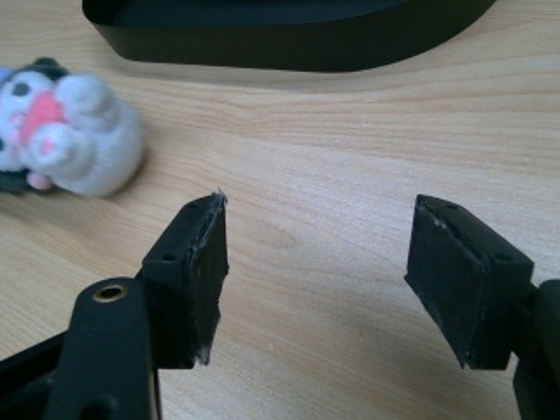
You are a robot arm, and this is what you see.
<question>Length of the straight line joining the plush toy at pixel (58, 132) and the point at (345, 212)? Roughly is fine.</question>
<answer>0.13 m.</answer>
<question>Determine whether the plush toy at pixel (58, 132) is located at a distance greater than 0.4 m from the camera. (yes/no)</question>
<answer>No.</answer>
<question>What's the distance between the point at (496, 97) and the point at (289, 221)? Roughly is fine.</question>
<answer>0.10 m.</answer>
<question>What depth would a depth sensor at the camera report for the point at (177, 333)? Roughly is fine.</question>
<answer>0.07 m.</answer>
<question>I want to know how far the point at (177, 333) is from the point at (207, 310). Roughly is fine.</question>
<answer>0.01 m.</answer>
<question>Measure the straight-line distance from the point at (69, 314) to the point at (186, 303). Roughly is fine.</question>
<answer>0.13 m.</answer>
